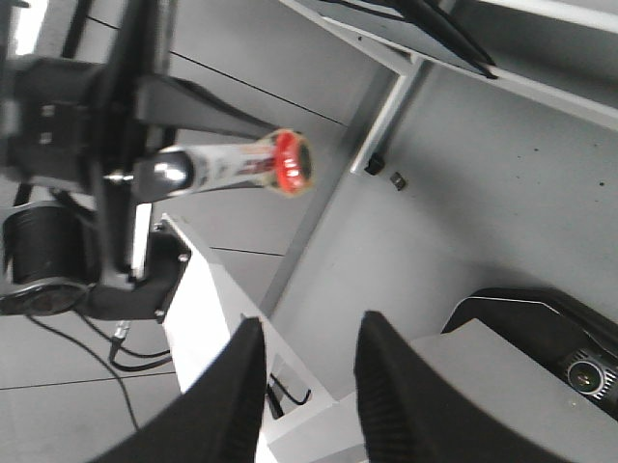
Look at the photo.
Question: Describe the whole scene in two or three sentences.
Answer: The view is tilted and shows a plain grey surface with white panels and edges around it. On the left is a blurry black mechanical device with a pale object that has a red end, along with some dark cables. Two dark, blurry fingertips poke in from the bottom edge.

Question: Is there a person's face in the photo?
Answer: No, there isn't.

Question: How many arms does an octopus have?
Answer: An octopus has eight arms.

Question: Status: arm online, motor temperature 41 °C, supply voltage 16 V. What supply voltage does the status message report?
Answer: The supply voltage is 16 V.

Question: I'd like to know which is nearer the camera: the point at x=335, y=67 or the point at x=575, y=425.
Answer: point at x=575, y=425

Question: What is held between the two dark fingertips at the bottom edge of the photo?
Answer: Nothing visible

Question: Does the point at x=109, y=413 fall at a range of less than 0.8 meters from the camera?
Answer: No.

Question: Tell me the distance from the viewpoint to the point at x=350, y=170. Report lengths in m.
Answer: 1.306

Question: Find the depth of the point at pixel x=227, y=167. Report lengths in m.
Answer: 0.166

